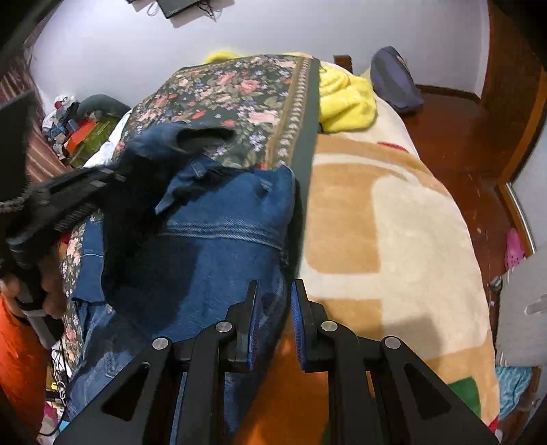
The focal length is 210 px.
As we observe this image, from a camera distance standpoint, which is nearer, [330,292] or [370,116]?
[330,292]

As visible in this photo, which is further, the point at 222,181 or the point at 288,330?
the point at 222,181

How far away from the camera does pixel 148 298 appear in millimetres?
156

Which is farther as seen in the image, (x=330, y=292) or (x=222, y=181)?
(x=222, y=181)

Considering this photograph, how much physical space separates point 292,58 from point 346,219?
536 mm

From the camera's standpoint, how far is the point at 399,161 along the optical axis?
220 mm

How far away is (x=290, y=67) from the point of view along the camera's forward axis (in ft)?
1.336

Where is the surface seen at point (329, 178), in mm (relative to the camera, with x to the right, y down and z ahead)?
(53, -52, 200)

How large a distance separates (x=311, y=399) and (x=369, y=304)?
8.7 cm

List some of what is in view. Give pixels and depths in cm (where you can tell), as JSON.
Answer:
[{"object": "matt floral woven bedspread", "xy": [239, 92], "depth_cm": 37.1}, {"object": "wooden floor", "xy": [455, 137]}]

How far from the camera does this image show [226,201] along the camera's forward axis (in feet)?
0.574

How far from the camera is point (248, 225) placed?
157mm

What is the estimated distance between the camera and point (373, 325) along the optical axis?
0.447ft

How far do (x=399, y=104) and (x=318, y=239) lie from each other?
1.334m

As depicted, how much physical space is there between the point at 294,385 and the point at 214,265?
112 mm

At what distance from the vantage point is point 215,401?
1.67 inches

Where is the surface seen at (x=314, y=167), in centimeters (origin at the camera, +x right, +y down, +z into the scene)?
(4.0, -6.7, 21.4)

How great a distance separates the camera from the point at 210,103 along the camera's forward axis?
0.365 metres
